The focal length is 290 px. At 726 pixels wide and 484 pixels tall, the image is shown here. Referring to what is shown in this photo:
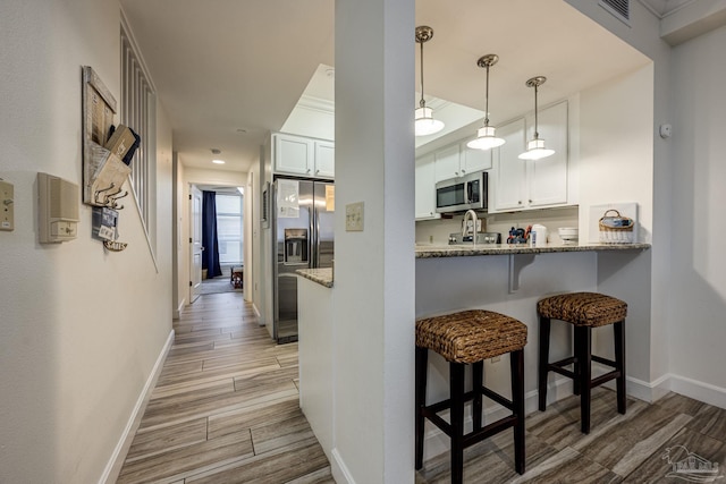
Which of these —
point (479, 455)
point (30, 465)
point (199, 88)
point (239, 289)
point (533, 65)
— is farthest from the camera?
point (239, 289)

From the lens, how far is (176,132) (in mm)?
3531

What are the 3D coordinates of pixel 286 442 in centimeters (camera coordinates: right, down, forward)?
(-45, 117, 171)

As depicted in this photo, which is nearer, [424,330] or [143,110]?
[424,330]

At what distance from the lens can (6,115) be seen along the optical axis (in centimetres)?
79

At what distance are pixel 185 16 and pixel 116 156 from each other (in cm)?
100

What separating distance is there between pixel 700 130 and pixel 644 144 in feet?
1.28

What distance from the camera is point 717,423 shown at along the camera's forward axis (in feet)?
5.84

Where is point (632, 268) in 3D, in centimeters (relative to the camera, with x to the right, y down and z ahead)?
(193, 19, 211)

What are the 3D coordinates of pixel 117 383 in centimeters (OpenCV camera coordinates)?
(-131, 76, 157)

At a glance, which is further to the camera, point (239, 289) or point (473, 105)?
point (239, 289)

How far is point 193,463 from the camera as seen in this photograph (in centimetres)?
155

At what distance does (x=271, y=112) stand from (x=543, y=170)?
8.70 ft

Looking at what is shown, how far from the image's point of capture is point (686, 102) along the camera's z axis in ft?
6.77

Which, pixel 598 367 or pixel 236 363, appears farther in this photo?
pixel 236 363

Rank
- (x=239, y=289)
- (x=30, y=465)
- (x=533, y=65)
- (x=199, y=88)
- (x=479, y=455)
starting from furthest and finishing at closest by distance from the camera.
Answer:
1. (x=239, y=289)
2. (x=199, y=88)
3. (x=533, y=65)
4. (x=479, y=455)
5. (x=30, y=465)

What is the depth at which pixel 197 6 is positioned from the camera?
1.64 metres

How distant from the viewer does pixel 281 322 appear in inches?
132

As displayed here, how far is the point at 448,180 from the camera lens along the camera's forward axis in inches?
145

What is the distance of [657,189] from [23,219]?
3.24 m

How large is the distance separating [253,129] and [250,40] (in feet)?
5.21

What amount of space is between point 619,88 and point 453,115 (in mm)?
1589

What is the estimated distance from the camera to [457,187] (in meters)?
3.48
